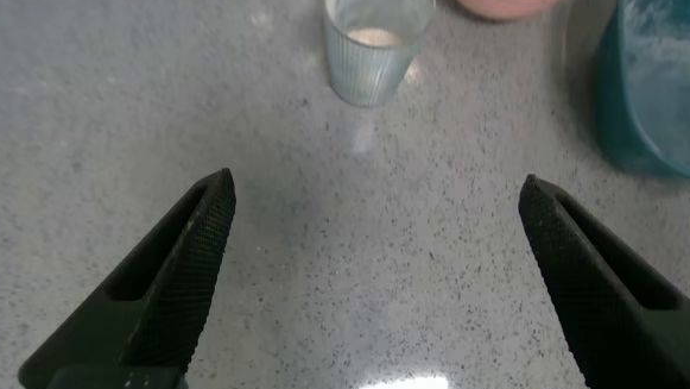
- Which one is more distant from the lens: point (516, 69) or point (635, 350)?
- Point (516, 69)
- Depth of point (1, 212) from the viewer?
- 33.8 centimetres
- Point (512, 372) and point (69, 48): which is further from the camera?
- Point (69, 48)
